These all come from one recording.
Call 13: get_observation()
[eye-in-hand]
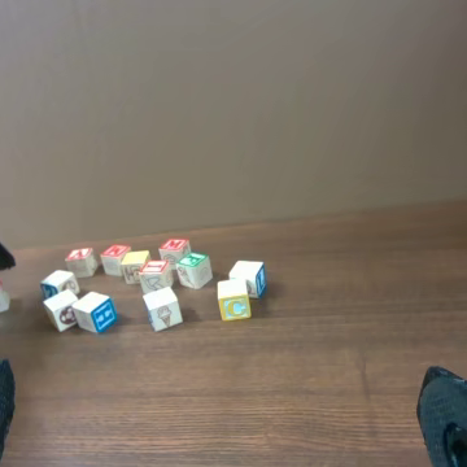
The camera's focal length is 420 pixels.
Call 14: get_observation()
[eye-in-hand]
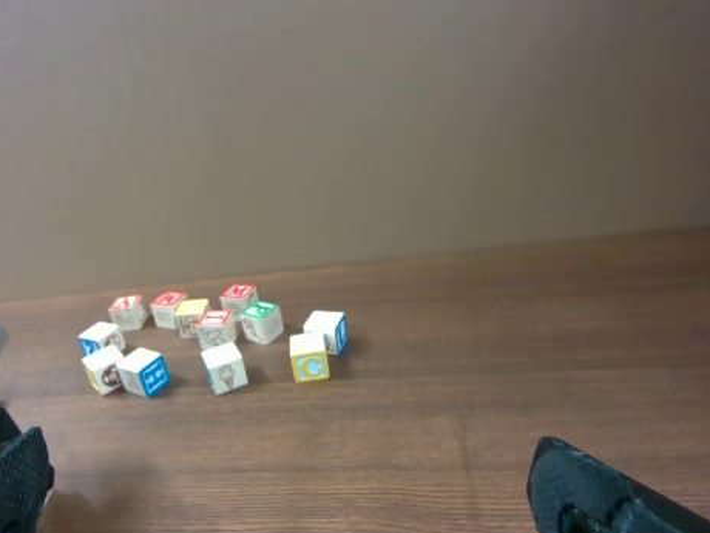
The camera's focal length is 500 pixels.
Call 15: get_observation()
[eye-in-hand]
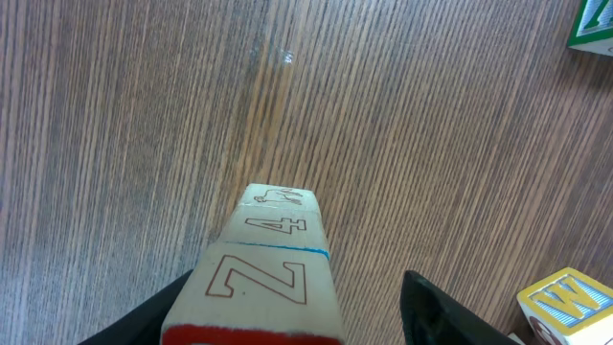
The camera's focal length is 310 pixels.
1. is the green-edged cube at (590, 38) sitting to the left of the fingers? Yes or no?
No
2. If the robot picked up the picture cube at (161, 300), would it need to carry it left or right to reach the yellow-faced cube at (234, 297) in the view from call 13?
Right
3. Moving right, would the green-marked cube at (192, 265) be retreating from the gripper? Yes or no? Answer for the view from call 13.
No
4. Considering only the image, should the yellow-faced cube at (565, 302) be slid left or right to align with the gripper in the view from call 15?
Left
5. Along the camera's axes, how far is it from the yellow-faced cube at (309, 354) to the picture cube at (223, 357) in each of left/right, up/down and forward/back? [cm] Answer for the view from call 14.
Left: 7.4 centimeters, down: 0.5 centimeters and forward: 1.4 centimeters
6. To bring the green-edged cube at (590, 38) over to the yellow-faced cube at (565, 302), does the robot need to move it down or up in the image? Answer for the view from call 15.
Down
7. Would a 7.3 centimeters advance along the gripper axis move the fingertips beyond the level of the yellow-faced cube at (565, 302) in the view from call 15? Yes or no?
Yes
